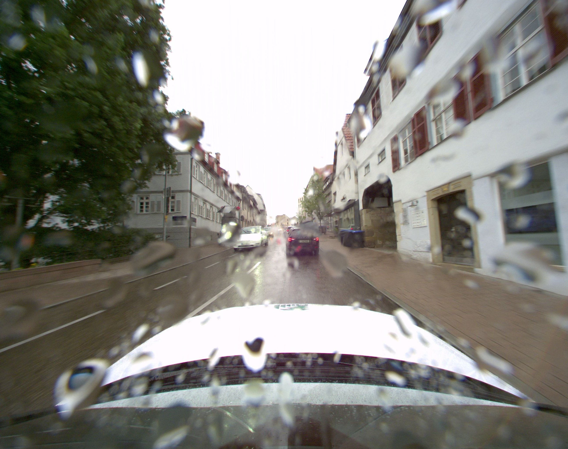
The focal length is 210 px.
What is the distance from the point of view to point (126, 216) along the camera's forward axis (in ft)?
36.8

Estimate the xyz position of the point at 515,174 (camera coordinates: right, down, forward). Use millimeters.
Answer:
(5640, -1184, 5279)

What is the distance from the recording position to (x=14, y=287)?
220 inches

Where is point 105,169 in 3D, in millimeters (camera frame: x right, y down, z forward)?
(-8176, -2376, 9519)

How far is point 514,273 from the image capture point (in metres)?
4.63

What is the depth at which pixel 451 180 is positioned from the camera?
623 cm

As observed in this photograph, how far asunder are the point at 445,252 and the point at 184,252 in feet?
42.8

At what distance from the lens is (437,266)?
260 inches

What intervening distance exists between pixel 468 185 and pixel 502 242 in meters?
1.63

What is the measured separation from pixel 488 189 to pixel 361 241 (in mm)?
8303

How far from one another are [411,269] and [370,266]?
49.8 inches

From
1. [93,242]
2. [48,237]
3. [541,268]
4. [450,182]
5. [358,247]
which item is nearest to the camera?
[541,268]

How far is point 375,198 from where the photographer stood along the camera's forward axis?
14.1m

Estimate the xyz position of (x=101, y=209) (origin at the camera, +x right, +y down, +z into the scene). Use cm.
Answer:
(-793, -59, 904)

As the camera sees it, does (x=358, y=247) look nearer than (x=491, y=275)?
No

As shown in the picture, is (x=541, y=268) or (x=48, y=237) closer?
(x=541, y=268)

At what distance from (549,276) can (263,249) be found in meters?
12.0

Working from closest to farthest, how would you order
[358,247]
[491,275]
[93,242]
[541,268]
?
[541,268], [491,275], [93,242], [358,247]

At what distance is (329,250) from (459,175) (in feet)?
25.0

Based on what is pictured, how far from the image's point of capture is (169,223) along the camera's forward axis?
51.7 ft

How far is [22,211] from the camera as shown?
24.5 ft

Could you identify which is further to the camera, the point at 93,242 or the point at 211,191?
the point at 211,191

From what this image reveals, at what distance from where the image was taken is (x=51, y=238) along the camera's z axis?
30.2 ft
